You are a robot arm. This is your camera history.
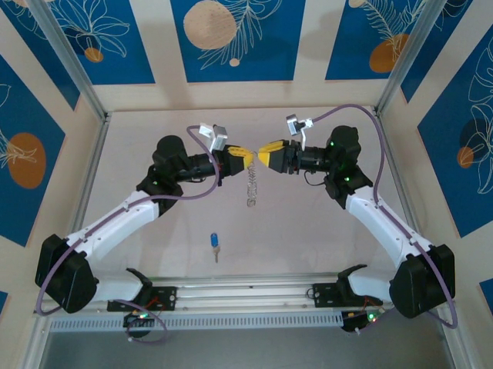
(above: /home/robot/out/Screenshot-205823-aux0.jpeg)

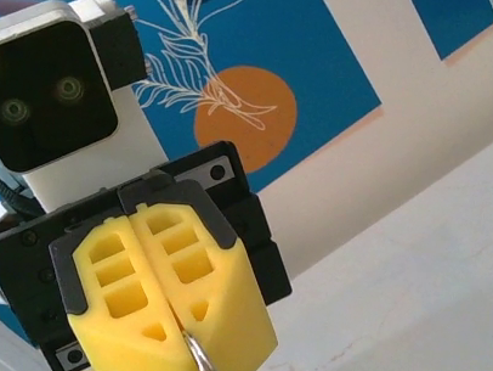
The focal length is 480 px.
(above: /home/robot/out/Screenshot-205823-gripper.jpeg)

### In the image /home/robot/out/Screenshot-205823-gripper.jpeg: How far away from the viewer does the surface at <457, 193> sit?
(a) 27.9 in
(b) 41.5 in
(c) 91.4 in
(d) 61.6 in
(a)

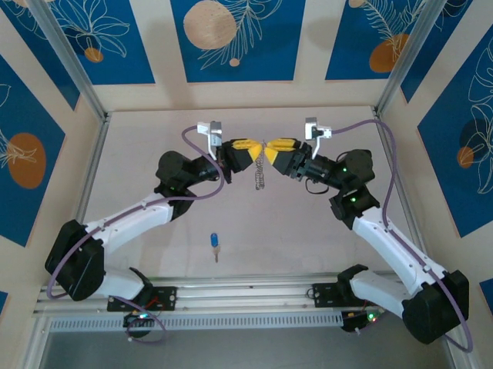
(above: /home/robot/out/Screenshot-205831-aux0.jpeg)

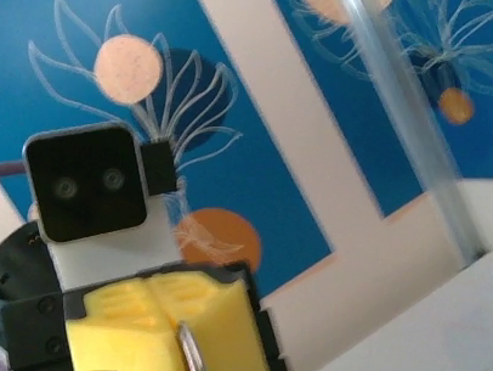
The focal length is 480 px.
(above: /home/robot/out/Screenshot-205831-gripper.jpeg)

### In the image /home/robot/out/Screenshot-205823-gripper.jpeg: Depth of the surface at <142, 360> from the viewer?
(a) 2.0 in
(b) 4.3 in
(b)

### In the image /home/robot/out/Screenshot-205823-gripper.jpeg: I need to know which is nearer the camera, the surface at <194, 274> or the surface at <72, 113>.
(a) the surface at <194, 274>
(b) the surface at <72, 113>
(a)

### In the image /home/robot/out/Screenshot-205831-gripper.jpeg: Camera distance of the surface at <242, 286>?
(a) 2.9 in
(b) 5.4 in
(b)

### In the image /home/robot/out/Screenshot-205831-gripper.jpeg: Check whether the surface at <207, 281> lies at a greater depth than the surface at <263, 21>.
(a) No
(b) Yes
(a)

